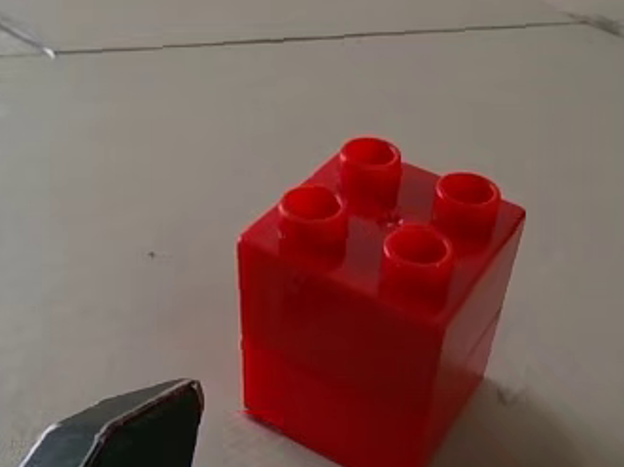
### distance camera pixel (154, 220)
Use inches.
It's 6.6 inches away.

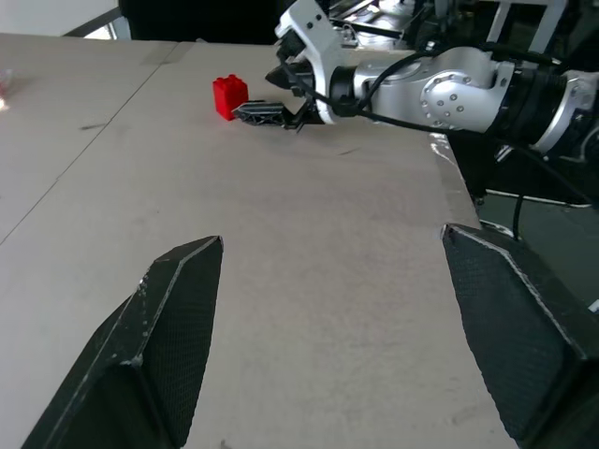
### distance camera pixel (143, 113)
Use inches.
It's 17.4 inches away.

